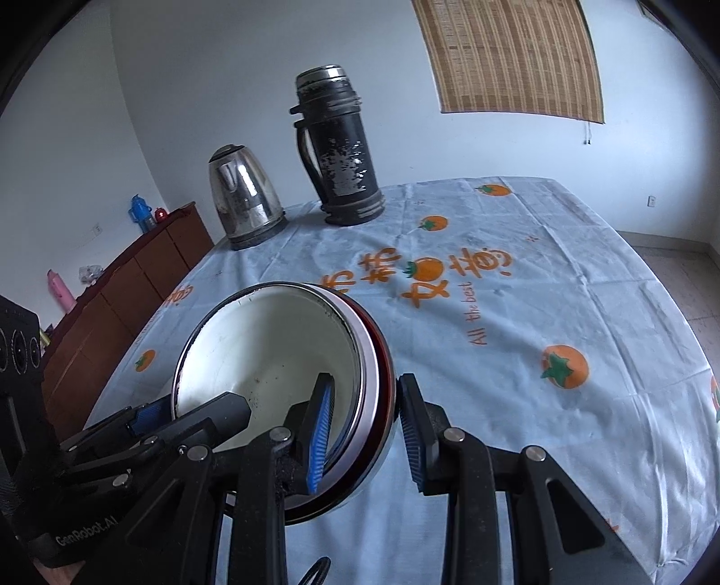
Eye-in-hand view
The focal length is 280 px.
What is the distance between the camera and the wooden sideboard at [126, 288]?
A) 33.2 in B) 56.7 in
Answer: B
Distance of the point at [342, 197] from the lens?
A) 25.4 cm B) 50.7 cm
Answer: B
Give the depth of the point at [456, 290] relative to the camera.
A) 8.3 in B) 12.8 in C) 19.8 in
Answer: B
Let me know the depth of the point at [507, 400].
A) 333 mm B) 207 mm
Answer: B
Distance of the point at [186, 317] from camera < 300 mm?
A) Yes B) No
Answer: B
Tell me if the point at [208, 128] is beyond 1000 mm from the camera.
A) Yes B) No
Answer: A
